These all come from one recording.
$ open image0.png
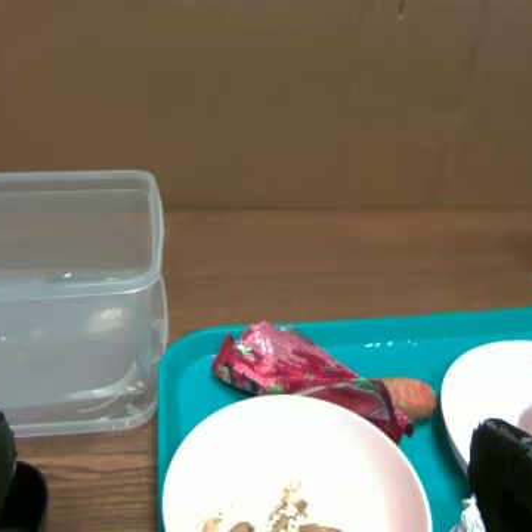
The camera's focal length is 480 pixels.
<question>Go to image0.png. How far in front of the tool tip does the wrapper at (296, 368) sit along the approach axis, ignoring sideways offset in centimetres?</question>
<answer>18.3 cm</answer>
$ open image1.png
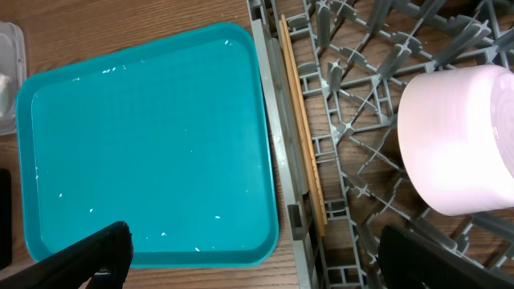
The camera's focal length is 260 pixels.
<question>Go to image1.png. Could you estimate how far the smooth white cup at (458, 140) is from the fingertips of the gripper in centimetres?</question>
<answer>15.7 cm</answer>
